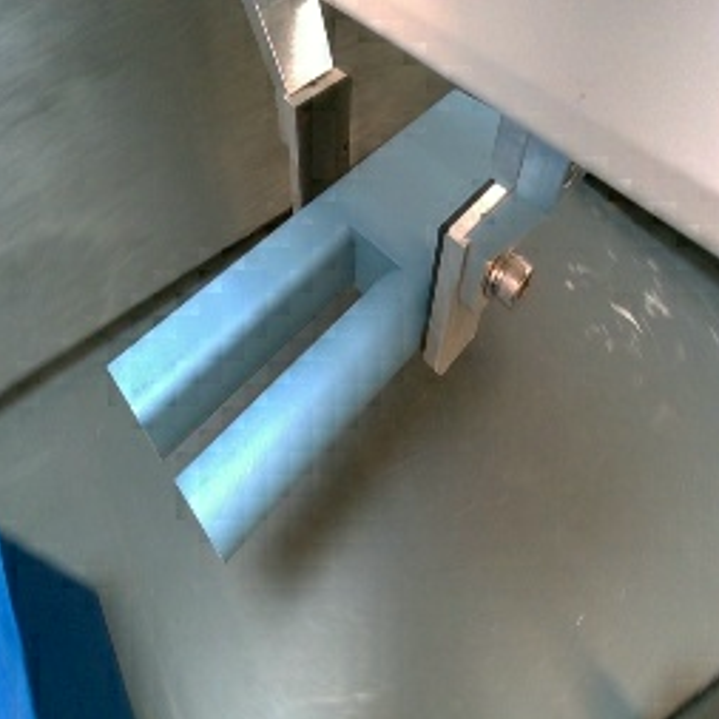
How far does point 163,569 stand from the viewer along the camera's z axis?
155 millimetres

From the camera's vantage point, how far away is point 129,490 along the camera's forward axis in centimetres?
16.9

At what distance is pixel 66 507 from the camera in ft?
0.548

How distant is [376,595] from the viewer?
0.149 metres

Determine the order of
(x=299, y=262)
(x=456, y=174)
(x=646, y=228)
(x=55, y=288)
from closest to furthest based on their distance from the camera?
(x=299, y=262) < (x=456, y=174) < (x=55, y=288) < (x=646, y=228)

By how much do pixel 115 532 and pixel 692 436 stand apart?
219 mm

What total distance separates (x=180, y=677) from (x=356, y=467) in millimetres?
79

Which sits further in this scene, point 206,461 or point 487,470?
point 487,470

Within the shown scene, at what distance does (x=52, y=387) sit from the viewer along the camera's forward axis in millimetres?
192

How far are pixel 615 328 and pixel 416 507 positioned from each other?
10.8cm

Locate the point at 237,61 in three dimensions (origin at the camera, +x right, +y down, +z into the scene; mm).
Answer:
(-58, -106, 208)

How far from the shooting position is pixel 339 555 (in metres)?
0.156

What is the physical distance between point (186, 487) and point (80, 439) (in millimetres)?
98

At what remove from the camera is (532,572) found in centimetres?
15.1

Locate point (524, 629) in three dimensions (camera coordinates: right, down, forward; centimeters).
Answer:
(5.3, 6.5, 14.3)

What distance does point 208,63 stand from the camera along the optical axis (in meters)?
0.203

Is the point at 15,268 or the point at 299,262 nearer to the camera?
the point at 299,262

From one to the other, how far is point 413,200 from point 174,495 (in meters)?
0.121

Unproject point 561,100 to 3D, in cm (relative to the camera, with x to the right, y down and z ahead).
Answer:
(2.9, -2.8, 6.4)

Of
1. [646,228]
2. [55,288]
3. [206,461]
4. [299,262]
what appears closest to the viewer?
[206,461]

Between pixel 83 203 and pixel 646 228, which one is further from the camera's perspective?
pixel 646 228

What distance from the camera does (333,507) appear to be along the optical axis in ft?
0.536
